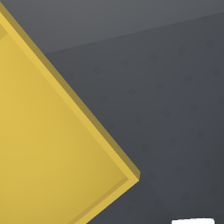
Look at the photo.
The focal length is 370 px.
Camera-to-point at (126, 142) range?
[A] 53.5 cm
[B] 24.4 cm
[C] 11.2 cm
B
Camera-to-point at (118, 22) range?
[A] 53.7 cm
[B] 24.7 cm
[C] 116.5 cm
B
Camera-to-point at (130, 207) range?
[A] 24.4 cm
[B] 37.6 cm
A
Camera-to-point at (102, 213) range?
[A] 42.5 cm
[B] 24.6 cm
B
